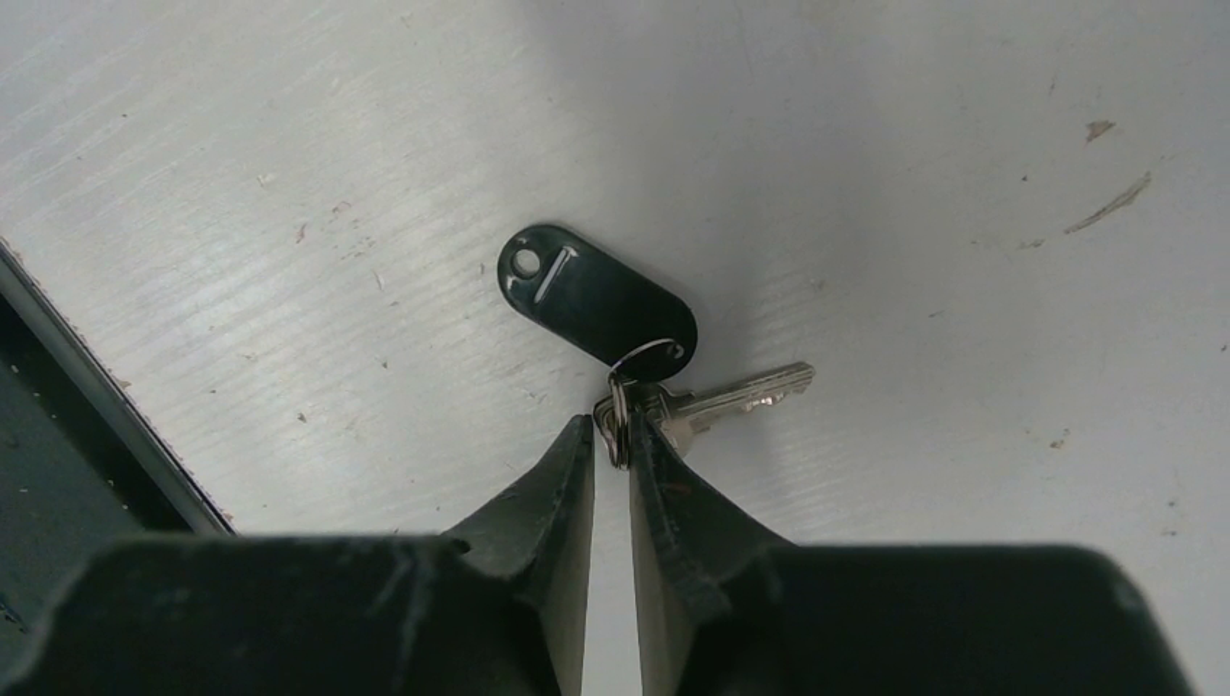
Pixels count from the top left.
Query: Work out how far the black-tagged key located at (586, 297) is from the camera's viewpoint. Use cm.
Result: 14
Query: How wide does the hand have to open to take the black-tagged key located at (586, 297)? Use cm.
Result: 2
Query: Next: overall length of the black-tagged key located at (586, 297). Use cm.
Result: 5
